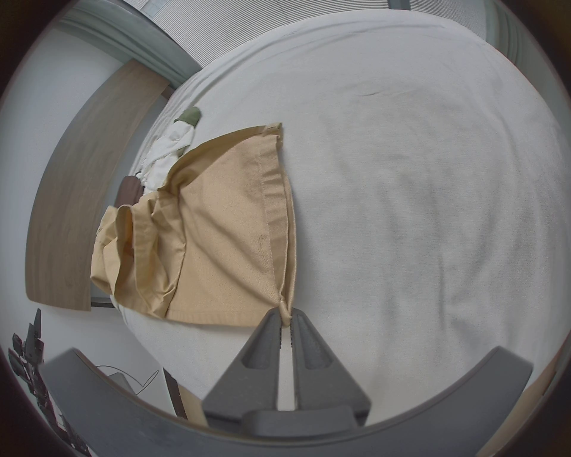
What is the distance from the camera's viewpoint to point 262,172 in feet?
0.51

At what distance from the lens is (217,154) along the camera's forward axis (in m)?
0.19

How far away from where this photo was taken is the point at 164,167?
0.26m

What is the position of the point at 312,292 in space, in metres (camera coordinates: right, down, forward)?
(0.024, 0.054, 0.125)

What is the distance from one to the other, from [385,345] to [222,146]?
0.28 m

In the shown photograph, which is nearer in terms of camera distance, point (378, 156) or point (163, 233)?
point (378, 156)

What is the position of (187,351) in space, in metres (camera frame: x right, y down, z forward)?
(-0.150, 0.186, 0.171)

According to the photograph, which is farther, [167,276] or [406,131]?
[167,276]

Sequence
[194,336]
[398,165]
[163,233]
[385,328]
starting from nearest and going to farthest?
[385,328]
[398,165]
[194,336]
[163,233]

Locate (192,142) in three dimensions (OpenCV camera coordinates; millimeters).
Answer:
(-209, -196, 289)

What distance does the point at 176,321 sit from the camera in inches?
7.41

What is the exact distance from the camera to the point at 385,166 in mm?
123

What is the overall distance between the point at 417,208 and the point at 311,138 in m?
0.13

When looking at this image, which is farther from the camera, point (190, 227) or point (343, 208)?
point (190, 227)

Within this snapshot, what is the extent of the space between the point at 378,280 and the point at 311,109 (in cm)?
21.5

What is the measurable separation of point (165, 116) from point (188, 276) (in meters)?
0.86

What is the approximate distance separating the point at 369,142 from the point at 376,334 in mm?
178

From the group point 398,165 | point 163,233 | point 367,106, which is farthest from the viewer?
point 163,233

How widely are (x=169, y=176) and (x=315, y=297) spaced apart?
247mm

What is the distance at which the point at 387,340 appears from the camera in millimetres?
90

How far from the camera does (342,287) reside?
11.6 centimetres

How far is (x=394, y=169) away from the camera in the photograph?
118 mm

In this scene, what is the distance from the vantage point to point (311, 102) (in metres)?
0.18
